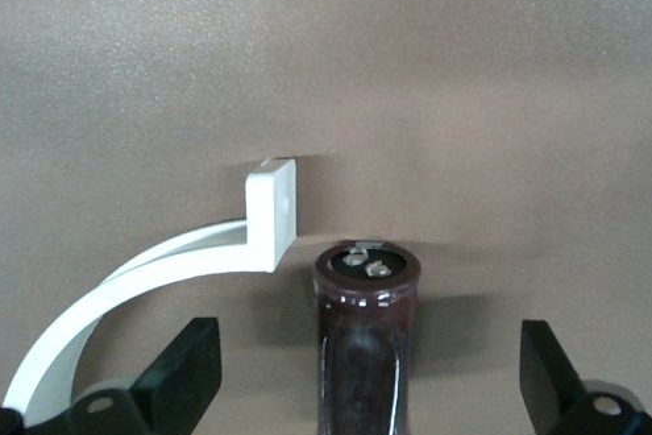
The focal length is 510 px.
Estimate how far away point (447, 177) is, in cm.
15.1
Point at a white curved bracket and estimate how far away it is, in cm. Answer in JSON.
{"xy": [173, 262], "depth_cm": 13.1}
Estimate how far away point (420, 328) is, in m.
0.16
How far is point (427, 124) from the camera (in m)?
0.15
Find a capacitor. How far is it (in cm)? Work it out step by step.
Location: (366, 359)
Endpoints: (318, 352), (410, 352)
Span in pixels = 410 - 318 = 92 px
Actual span ≈ 2.5 cm
Depth = focal length * actual span / span in pixels = 510 * 2.5 / 92 = 13.9 cm
